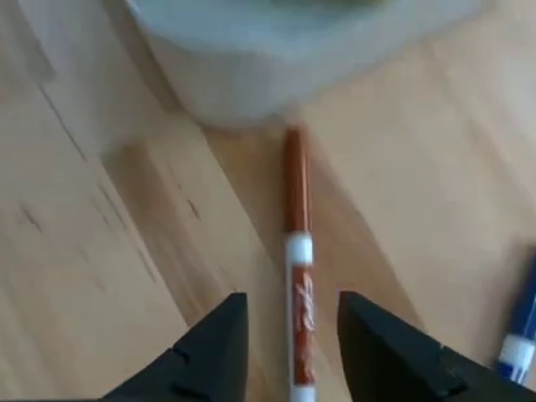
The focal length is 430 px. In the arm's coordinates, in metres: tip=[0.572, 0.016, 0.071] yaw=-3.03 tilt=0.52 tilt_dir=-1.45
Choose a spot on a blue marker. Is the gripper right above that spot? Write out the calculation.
Blue marker: pixel (531, 308)
Spot straight below the gripper: (282, 307)
Gap right in the image ≈ 0.104 m
Gap up in the image ≈ -0.001 m
Image right, in the arm's axes = (cos(yaw), sin(yaw)) = (cos(-3.03), sin(-3.03)) = (-0.994, -0.111)
Image up, in the arm's axes = (-sin(yaw), cos(yaw)) = (0.111, -0.994)
Move = gap right · image right + gap up · image up = 0.104 · (-0.994, -0.111) + (-0.001) · (0.111, -0.994) = (-0.103, -0.011) m
New position = tip + move = (0.572, 0.016) + (-0.103, -0.011) = (0.469, 0.005) m
Distance to move = √((-0.103)² + (-0.011)²) = 0.104 m
Lined up (within 0.02 m)? 0.104 ≥ 0.02, so no
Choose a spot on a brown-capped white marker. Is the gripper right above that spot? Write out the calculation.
Brown-capped white marker: pixel (298, 295)
Spot straight below the gripper: (282, 307)
Gap right in the image ≈ 0.007 m
Gap up in the image ≈ 0.005 m
Image right, in the arm's axes = (cos(yaw), sin(yaw)) = (cos(-3.03), sin(-3.03)) = (-0.994, -0.111)
Image up, in the arm's axes = (-sin(yaw), cos(yaw)) = (0.111, -0.994)
Move = gap right · image right + gap up · image up = 0.007 · (-0.994, -0.111) + 0.005 · (0.111, -0.994) = (-0.006, -0.006) m
New position = tip + move = (0.572, 0.016) + (-0.006, -0.006) = (0.566, 0.010) m
Distance to move = √((-0.006)² + (-0.006)²) = 0.008 m
Lined up (within 0.02 m)? 0.008 < 0.02, so yes
